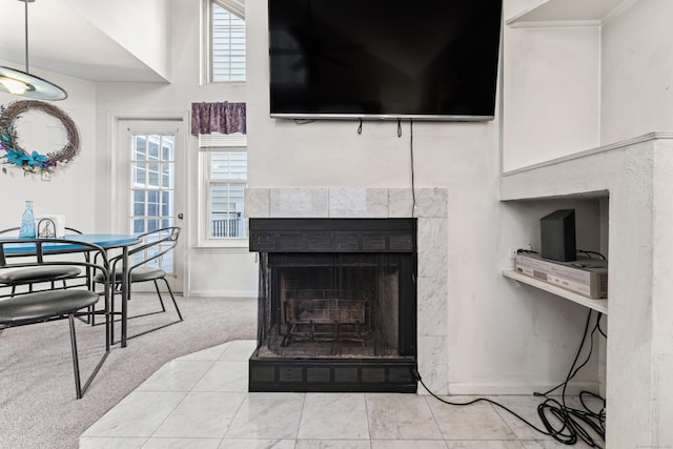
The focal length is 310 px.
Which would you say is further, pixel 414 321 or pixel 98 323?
pixel 98 323

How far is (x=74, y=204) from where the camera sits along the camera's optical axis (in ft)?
11.4

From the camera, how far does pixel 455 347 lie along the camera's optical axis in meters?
1.70

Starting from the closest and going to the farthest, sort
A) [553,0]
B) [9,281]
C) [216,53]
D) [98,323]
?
[553,0], [9,281], [98,323], [216,53]

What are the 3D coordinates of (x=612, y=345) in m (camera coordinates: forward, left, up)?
(1.03, -0.90, -0.40)

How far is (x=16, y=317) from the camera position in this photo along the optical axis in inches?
59.7

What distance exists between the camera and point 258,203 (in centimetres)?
167

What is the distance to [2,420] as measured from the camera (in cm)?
149

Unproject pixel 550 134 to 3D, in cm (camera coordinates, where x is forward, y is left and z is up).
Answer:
(167, -114, 48)

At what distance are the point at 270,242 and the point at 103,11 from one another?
8.84 ft

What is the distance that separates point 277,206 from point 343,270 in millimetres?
500

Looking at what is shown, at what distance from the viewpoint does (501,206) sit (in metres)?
1.70

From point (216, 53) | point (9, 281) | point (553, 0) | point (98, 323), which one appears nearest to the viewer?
point (553, 0)

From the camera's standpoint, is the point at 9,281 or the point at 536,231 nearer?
the point at 536,231

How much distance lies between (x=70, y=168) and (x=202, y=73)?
1793mm

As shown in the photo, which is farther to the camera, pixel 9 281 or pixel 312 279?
pixel 9 281

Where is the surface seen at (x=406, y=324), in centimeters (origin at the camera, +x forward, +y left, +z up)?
(173, -39, -55)

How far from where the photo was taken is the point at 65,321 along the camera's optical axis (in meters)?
2.81

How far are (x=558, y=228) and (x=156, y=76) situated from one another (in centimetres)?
396

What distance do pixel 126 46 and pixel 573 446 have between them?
4235 millimetres

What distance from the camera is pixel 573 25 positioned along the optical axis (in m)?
1.64

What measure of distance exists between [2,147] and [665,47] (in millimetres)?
4932

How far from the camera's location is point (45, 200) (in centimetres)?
331
